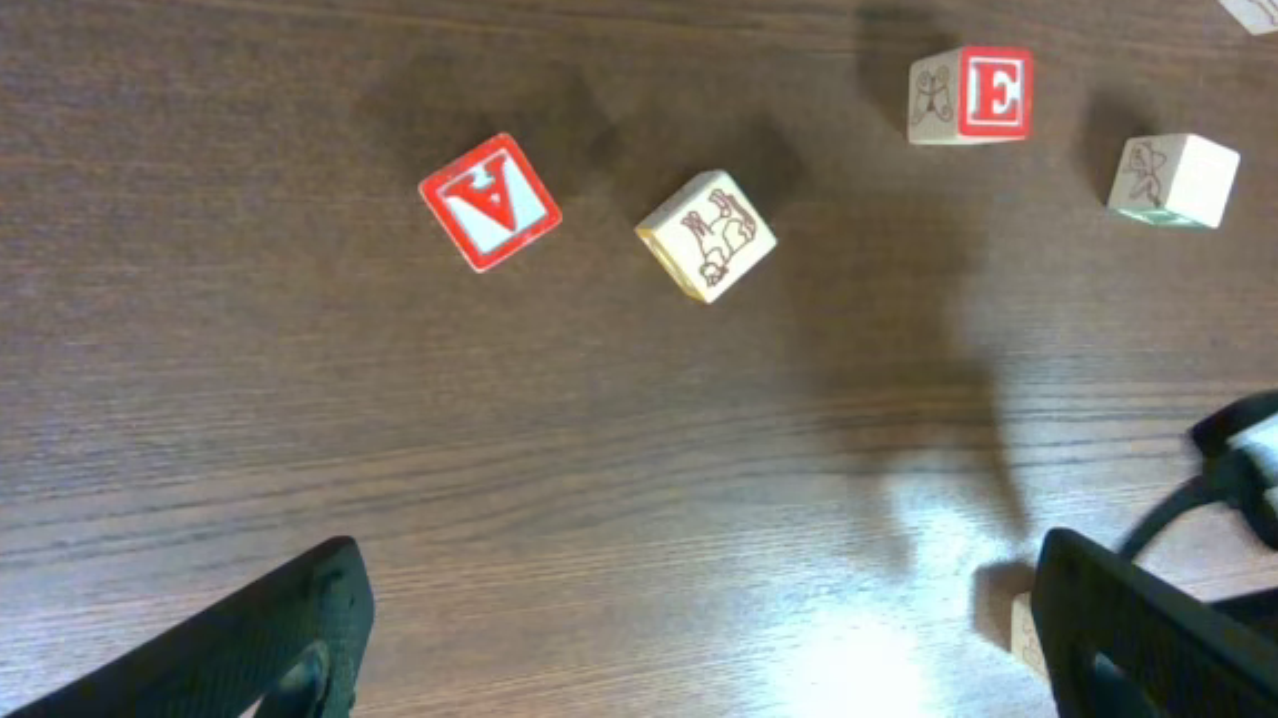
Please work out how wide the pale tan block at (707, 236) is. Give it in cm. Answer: 3.3
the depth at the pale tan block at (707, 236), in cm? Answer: 22.6
